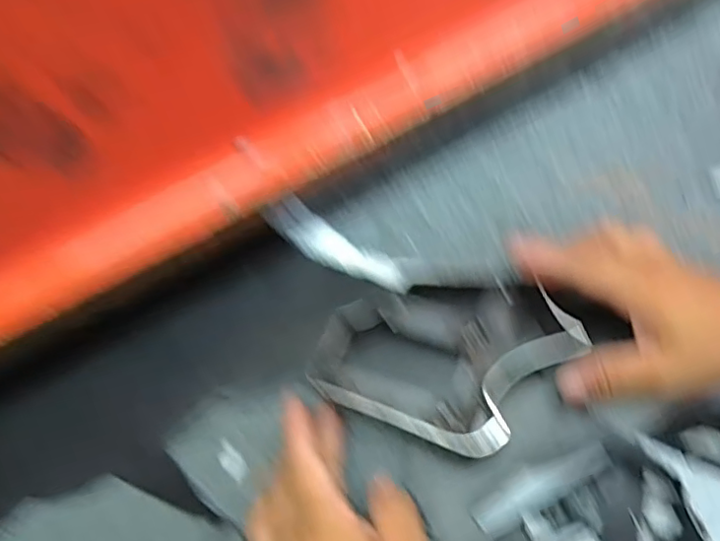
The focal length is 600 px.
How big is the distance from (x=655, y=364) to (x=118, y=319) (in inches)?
12.33

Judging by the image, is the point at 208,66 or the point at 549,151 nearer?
the point at 208,66

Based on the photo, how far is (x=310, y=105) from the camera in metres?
0.37

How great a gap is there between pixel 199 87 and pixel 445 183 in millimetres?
178

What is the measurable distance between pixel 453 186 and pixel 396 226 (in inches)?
2.06

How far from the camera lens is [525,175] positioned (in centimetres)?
42.8

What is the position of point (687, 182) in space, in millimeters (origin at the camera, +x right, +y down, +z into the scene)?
(232, -62, 404)

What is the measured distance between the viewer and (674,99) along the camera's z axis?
0.44 m

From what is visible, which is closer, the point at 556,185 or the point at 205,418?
the point at 205,418

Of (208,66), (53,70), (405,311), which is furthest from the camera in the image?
(405,311)

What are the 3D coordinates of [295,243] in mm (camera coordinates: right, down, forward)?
(-41, -15, 424)

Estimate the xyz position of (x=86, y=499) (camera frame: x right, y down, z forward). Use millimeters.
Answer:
(-160, 137, 366)

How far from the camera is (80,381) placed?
0.38 metres

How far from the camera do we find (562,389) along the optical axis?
1.077 ft

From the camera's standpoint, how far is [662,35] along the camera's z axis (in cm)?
46.3

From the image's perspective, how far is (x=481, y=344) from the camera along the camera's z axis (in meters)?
0.35

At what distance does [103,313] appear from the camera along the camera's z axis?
37.9 cm

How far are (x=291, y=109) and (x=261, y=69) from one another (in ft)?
0.10

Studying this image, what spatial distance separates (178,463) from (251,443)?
42mm

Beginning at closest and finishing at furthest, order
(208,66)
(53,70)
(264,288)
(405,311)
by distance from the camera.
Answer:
(53,70) → (208,66) → (405,311) → (264,288)

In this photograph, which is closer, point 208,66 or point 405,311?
point 208,66

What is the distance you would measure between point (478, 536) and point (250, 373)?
0.574ft

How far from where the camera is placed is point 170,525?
1.148 ft
